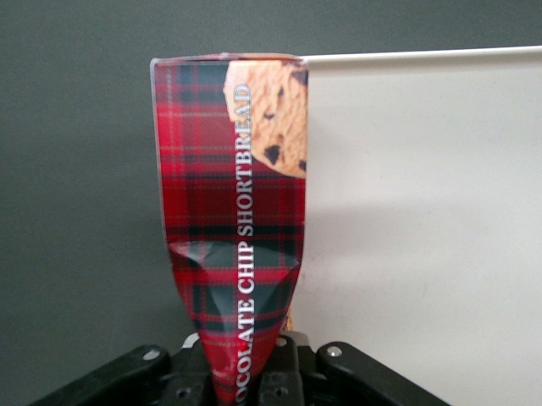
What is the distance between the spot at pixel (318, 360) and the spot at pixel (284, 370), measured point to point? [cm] 1.9 cm or so.
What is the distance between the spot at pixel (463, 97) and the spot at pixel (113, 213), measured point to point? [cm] 21.2 cm or so.
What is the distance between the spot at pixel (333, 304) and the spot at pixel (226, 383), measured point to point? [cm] 12.3 cm or so.
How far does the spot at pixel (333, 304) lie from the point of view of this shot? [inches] Roughly 8.0 in.
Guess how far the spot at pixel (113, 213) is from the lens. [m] Approximately 0.195 m.
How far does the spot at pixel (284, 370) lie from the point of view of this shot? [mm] 95 mm.
